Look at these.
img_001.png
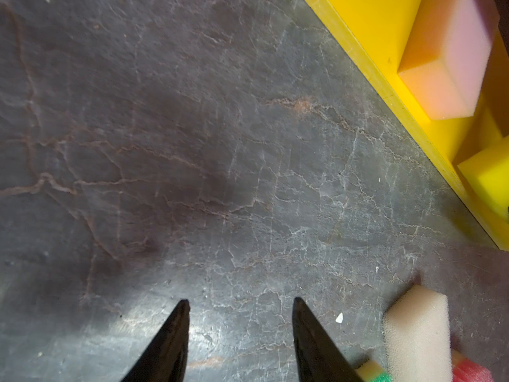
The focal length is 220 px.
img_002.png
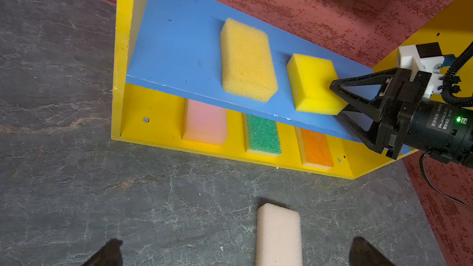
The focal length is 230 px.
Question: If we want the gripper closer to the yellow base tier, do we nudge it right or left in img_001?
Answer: right

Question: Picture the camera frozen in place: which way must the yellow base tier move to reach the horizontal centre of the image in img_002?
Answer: right

